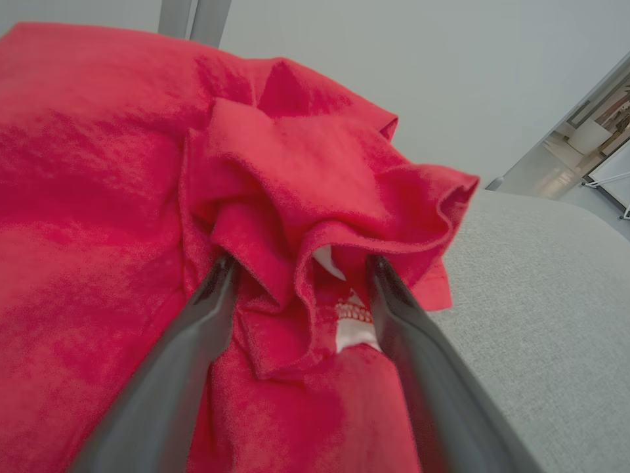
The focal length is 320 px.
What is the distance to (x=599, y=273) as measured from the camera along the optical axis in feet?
1.345

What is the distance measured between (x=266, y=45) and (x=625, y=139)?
378.7 cm

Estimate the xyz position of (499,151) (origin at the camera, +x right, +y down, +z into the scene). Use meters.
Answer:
(0.512, -0.237, 0.924)

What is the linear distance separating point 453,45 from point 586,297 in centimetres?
47.3

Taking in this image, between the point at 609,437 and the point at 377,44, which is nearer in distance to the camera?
the point at 609,437

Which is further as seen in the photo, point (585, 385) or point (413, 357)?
point (585, 385)

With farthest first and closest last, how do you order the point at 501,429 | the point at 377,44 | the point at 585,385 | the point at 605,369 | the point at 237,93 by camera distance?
the point at 377,44
the point at 605,369
the point at 585,385
the point at 237,93
the point at 501,429

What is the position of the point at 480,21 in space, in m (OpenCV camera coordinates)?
(0.287, -0.374, 0.564)

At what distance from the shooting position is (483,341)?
217mm

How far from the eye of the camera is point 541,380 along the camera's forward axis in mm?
216

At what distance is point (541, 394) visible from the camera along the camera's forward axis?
20.6 cm

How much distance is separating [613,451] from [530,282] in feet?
0.459

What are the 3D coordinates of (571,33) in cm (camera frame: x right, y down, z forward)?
(53.7, -42.3, 67.8)

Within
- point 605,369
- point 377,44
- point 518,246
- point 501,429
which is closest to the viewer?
point 501,429

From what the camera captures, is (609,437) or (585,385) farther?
(585,385)

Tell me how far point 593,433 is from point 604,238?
0.467 metres

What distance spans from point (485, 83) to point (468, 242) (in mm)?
550

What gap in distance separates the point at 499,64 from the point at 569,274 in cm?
50.6

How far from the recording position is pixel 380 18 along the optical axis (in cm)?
48.8

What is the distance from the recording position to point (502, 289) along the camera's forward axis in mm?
274

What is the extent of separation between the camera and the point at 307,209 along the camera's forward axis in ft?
0.291

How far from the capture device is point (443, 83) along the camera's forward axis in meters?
0.644

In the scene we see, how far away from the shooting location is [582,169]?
3182 mm
